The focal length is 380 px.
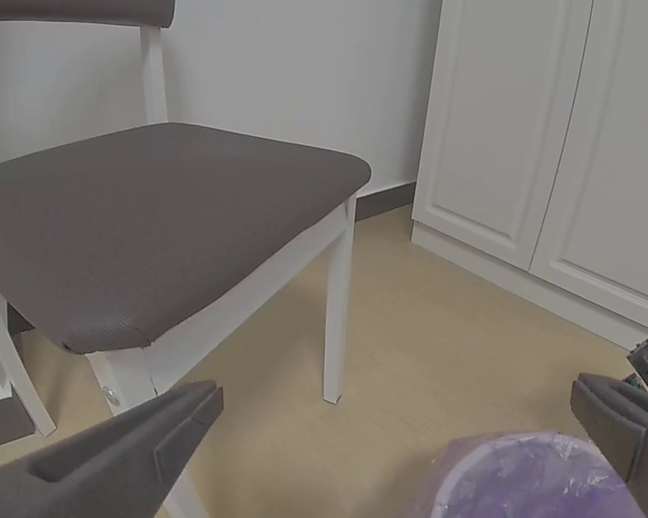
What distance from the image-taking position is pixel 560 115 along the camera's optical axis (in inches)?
27.46

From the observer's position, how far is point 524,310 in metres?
0.900

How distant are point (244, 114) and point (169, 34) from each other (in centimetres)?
25.6

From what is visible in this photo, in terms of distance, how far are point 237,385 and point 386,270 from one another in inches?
20.86

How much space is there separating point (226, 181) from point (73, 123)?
1.716ft

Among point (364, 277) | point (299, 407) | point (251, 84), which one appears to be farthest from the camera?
point (364, 277)

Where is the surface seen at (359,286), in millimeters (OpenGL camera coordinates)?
(89, -73, -983)

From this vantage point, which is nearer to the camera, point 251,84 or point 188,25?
point 188,25

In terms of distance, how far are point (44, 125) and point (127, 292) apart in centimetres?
63.7

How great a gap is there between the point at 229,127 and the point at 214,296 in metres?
0.720

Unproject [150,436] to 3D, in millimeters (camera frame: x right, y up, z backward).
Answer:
(-36, -37, -75)

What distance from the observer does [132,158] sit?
0.405 metres

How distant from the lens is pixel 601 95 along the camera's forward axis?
609mm

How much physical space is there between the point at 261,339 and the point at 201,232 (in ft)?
1.856

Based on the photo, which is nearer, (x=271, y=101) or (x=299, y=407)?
(x=299, y=407)

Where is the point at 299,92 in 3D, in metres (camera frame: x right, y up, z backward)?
(-0.072, 0.428, -0.933)

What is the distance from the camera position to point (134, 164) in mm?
385

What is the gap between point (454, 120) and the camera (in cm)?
91.9

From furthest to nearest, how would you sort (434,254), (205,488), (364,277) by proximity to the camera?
1. (434,254)
2. (364,277)
3. (205,488)

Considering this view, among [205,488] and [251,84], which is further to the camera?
[251,84]

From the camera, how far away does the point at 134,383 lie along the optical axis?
0.754 ft

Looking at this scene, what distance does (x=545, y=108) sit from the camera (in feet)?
2.359

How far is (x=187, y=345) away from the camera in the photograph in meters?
0.269
